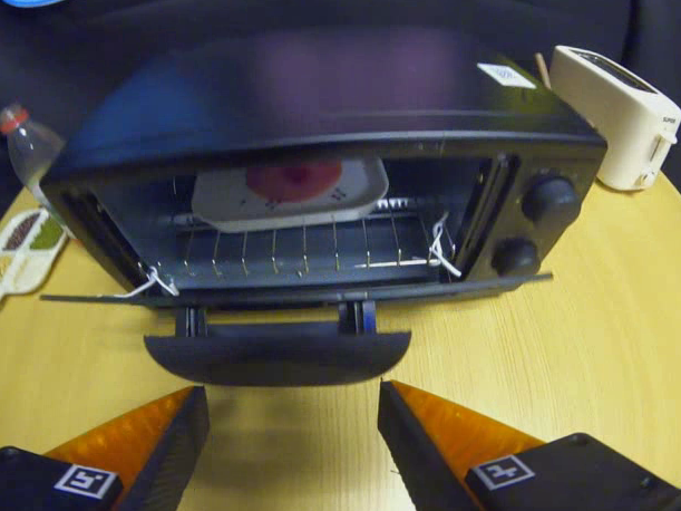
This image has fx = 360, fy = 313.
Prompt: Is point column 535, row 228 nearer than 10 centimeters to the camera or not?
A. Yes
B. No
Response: B. No

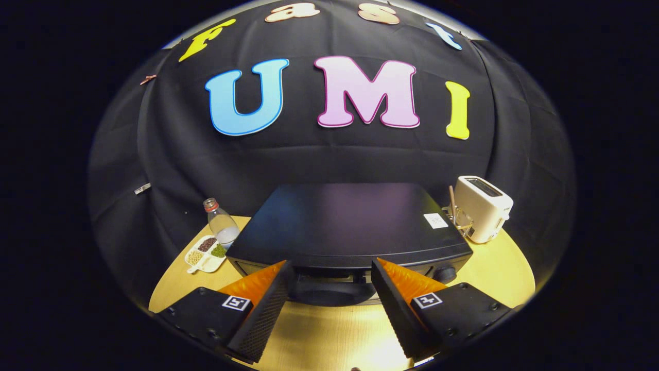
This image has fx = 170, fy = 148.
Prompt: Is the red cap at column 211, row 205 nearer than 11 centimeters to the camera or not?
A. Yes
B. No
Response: B. No

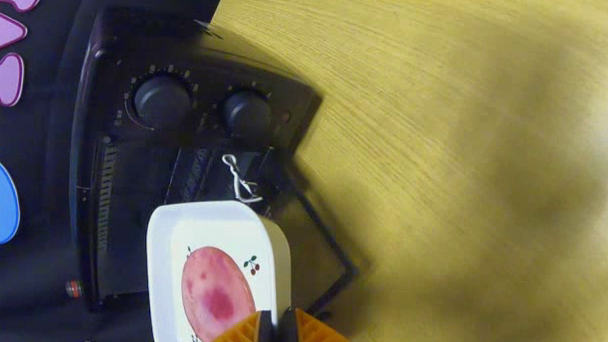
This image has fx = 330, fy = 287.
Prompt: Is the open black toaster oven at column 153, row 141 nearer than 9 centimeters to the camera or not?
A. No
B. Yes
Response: A. No

